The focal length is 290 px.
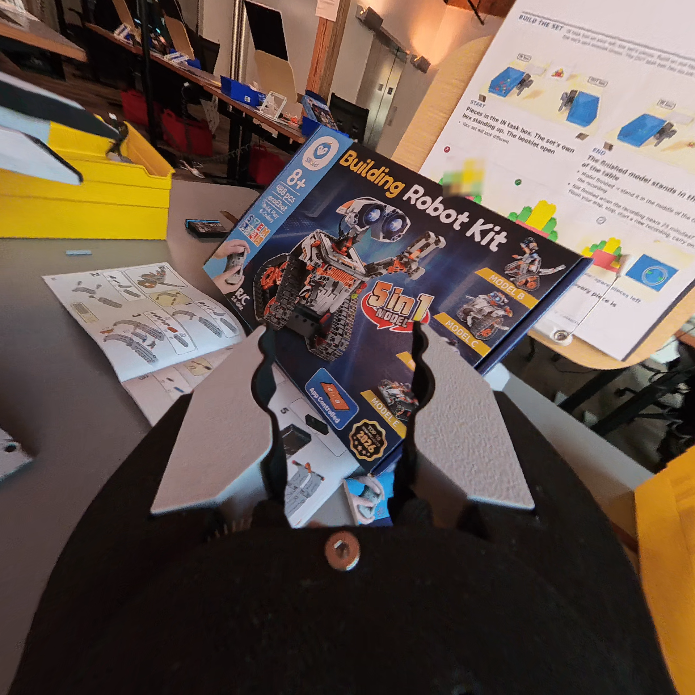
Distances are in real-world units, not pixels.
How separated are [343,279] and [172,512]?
23.7 centimetres

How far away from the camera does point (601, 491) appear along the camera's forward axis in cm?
34.7

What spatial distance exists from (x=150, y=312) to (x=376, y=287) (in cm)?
23.5

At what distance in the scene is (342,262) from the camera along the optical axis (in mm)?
279

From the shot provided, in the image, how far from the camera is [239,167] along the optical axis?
2.852 metres

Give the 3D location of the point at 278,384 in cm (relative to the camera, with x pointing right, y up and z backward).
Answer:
(-7.0, -3.8, -29.8)

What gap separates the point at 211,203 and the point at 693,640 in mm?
826

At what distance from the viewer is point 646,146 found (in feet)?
0.861

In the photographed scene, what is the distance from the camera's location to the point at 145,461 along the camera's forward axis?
0.227 ft

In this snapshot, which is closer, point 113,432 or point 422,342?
point 422,342

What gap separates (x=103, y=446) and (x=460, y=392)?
0.808ft

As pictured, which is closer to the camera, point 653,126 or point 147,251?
point 653,126

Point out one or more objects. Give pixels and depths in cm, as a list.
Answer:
- booklet [143, 316]: 29.5 cm
- box [376, 293]: 25.7 cm

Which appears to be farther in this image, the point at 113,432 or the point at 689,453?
the point at 689,453

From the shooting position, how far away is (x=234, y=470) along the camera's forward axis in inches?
2.65

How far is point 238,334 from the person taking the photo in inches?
12.93

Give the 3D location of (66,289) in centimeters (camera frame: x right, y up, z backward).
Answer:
(-29.2, 6.0, -30.3)

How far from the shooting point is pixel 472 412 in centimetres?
8.3
